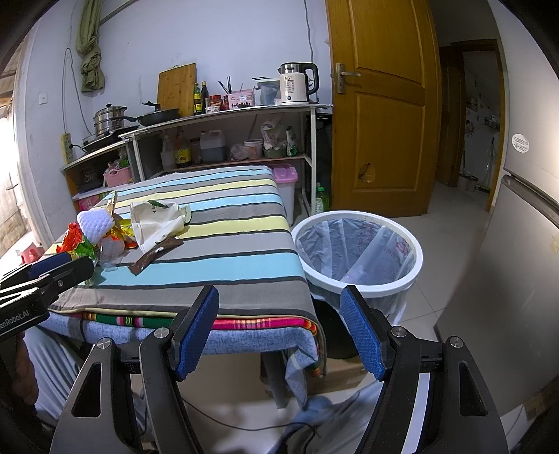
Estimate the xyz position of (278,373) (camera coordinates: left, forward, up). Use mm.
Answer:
(-2, 366, -276)

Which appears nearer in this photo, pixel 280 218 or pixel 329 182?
pixel 280 218

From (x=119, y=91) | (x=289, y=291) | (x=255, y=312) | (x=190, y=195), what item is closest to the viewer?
(x=255, y=312)

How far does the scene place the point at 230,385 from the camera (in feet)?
1.754

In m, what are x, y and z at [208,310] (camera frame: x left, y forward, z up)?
(0.034, 0.097, -0.037)

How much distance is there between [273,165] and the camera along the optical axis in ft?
4.478

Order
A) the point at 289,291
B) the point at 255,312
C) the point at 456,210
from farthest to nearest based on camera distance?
1. the point at 456,210
2. the point at 289,291
3. the point at 255,312

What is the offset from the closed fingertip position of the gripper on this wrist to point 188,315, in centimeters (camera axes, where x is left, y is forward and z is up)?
(4.1, -4.5, 0.1)

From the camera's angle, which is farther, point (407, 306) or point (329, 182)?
point (329, 182)

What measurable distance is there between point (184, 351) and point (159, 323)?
145mm

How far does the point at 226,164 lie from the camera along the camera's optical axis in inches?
51.41

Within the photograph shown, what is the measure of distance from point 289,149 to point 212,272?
47.66 inches

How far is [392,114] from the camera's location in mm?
991

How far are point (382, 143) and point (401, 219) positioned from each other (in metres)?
0.564

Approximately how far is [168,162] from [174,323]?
4.852 ft

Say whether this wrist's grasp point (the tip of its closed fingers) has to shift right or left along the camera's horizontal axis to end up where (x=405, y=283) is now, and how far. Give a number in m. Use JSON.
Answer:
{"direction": "right", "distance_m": 0.177}

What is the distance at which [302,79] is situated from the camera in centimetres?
84.0

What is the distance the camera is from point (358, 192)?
1.249 meters

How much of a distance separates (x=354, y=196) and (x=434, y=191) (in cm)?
136.6

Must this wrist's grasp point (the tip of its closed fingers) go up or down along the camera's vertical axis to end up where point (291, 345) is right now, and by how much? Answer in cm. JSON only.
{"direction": "down", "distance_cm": 7.0}

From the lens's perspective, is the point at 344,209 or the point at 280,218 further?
the point at 344,209

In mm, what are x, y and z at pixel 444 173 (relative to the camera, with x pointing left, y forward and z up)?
(-2036, 1961, 754)

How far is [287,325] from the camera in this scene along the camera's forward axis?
0.600 ft

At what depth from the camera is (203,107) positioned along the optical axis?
1199 mm

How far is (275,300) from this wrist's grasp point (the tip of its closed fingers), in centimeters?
7.9

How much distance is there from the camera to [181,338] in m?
0.069

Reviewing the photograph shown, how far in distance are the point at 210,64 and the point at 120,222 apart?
141.9 cm
